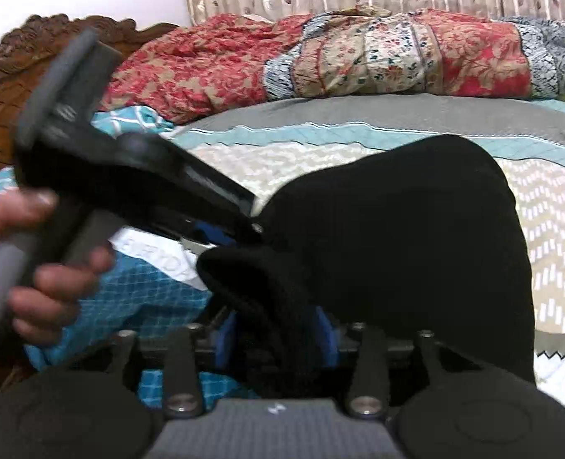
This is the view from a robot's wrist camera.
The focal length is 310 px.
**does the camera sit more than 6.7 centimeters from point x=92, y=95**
yes

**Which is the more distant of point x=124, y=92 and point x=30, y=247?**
point x=124, y=92

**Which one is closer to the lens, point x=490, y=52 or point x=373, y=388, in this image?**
point x=373, y=388

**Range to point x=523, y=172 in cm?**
~29.4 centimeters

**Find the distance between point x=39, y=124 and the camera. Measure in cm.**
~9.7 centimeters

